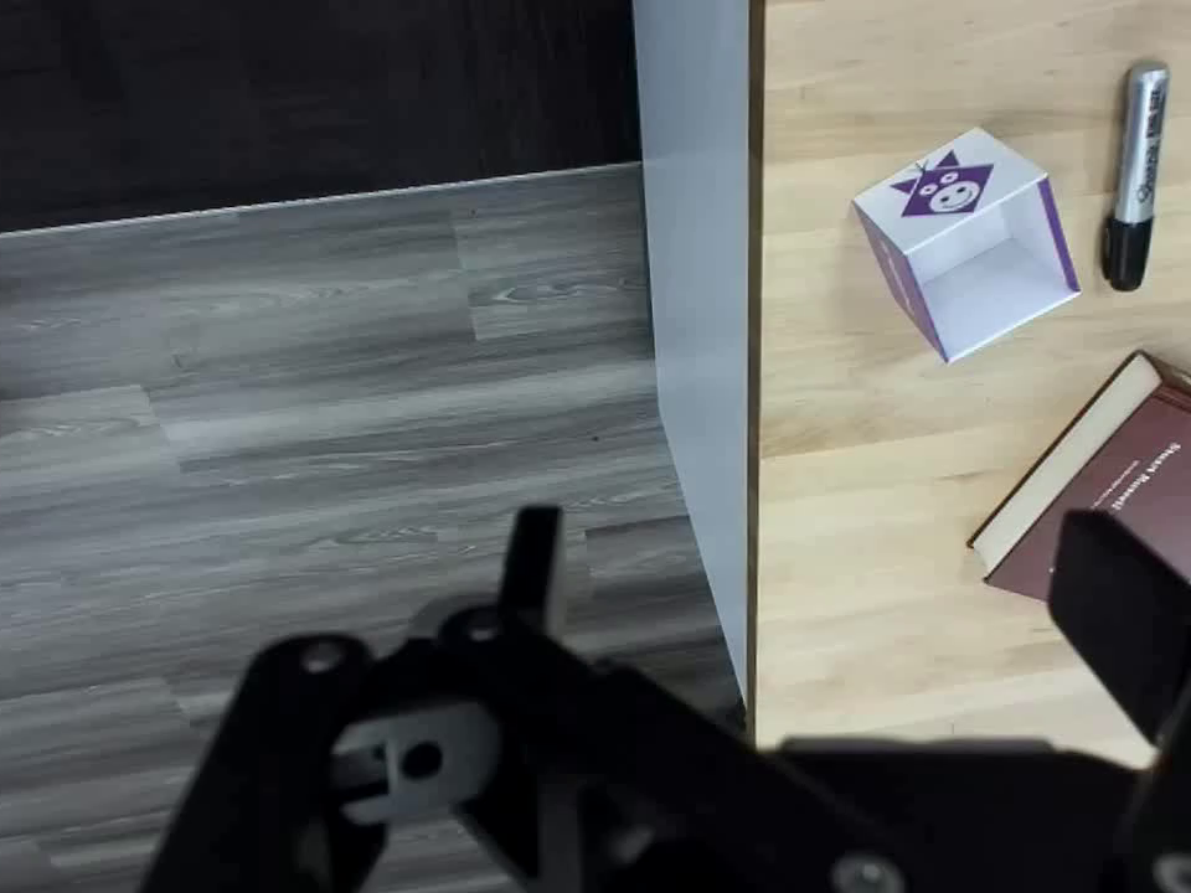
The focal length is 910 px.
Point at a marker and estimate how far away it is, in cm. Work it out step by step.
Location: (1140, 160)
Edge pixels: (1118, 291), (1149, 61)
Size in the image = sqrt((1149 - 1118)^2 + (291 - 61)^2) = 232 px
True size ≈ 14.0 cm
Depth = focal length * true size / size in the image = 910 * 14.0 / 232 = 54.9 cm
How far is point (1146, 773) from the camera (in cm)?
8.2
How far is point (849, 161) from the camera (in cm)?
52.7
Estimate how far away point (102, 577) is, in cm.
175.9
